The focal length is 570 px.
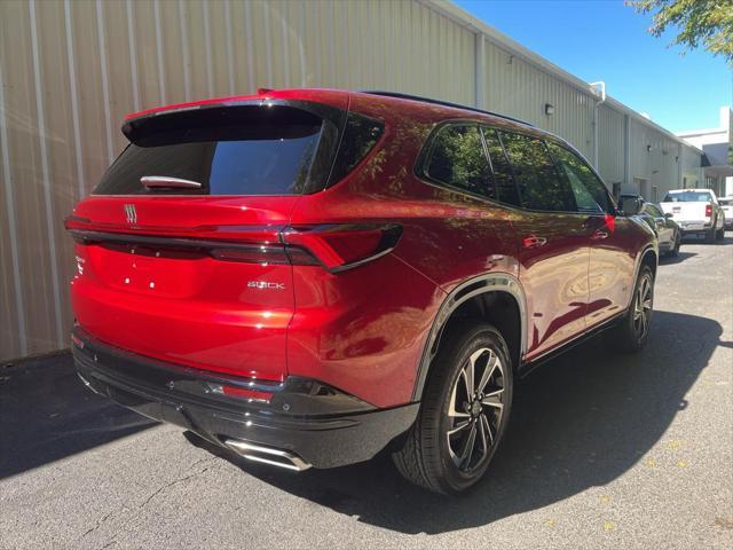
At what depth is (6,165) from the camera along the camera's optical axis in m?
4.99

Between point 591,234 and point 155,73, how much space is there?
179 inches

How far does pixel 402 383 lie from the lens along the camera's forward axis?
7.72 feet

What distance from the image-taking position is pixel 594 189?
14.6 feet

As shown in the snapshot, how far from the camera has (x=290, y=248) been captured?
2049mm

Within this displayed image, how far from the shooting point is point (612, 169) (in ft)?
71.5

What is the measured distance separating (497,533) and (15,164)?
16.1 ft

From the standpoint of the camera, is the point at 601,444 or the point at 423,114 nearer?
the point at 423,114

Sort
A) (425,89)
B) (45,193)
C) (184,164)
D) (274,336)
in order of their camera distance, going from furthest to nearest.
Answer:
(425,89)
(45,193)
(184,164)
(274,336)

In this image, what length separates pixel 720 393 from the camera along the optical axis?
430 centimetres

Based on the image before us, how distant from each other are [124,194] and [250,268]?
0.95m

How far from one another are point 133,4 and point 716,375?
6.31 m

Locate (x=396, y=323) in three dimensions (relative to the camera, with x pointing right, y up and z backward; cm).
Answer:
(12, -19, -228)

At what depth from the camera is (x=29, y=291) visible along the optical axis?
5238 mm

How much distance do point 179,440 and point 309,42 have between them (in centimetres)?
585

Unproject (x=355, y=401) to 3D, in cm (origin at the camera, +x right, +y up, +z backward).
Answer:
(-4, -49, -221)

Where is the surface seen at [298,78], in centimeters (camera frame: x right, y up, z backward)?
(-89, 258, -754)

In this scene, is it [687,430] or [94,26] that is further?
[94,26]

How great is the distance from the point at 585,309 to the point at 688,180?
133 feet

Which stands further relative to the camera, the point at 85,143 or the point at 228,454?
the point at 85,143

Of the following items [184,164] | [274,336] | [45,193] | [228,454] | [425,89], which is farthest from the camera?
[425,89]

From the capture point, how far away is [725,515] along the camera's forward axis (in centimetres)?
270

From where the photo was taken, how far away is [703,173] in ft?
143
